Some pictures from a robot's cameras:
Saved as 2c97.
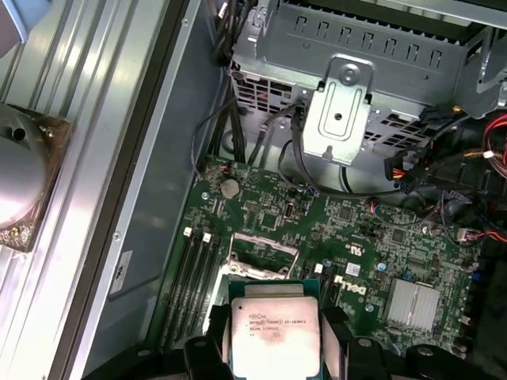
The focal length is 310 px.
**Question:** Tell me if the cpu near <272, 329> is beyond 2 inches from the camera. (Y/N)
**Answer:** Y.

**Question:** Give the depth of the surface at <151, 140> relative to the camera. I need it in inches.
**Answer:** Approx. 7.4 inches.

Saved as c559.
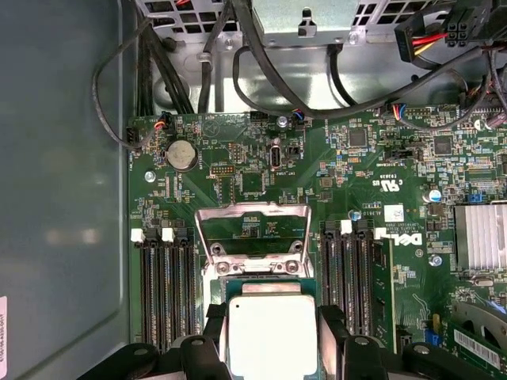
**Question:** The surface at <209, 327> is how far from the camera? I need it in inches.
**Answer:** Approx. 5.1 inches.

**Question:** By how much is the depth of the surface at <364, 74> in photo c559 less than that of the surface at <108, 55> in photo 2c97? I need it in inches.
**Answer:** 5.7 inches.

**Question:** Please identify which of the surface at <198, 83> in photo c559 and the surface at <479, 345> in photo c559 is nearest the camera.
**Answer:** The surface at <479, 345> in photo c559.

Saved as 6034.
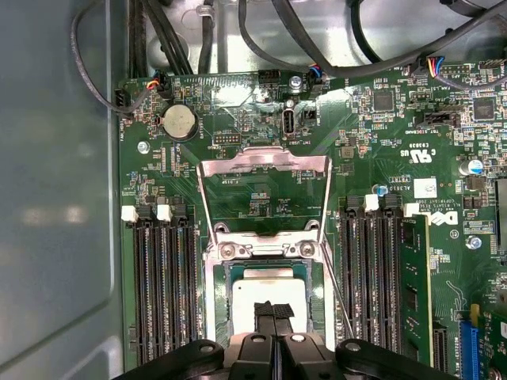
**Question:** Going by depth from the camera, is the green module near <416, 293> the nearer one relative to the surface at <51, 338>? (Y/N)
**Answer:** N.

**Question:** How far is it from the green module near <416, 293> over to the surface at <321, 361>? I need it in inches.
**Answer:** Approx. 3.7 inches.

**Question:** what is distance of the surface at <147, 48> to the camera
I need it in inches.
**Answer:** Approx. 8.3 inches.

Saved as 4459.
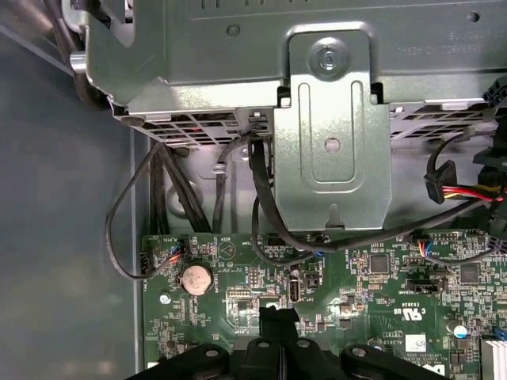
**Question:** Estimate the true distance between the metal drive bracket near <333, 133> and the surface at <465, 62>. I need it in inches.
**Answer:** Approx. 2.5 inches.

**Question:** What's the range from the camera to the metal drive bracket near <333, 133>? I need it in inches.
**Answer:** Approx. 5.2 inches.

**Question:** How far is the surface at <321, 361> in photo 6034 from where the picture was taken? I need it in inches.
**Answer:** Approx. 3.7 inches.

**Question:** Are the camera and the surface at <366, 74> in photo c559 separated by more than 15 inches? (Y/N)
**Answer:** N.

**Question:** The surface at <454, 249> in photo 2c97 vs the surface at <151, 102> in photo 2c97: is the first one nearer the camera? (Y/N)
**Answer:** N.

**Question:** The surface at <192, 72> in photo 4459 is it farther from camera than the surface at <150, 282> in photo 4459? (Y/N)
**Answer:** N.

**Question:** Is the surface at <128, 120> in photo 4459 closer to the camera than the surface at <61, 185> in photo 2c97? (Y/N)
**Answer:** Y.

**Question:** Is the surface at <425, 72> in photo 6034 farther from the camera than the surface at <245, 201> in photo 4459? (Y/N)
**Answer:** N.

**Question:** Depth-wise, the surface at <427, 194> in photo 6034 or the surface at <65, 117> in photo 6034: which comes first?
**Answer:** The surface at <65, 117> in photo 6034.

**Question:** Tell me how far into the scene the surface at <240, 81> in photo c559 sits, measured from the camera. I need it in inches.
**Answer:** Approx. 9.3 inches.

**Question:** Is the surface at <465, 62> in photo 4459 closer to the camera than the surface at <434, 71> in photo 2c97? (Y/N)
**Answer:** Y.

